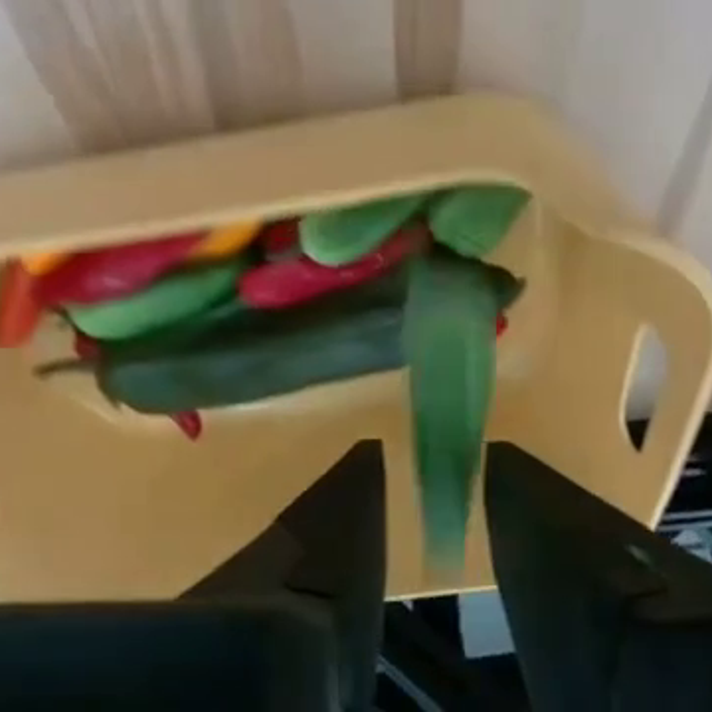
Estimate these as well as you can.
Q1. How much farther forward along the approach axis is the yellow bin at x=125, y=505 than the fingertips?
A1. 11.1 cm

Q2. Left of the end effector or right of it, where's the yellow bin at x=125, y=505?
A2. left

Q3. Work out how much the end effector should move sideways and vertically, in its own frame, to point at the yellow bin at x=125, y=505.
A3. left: 10.5 cm; down: 7.7 cm

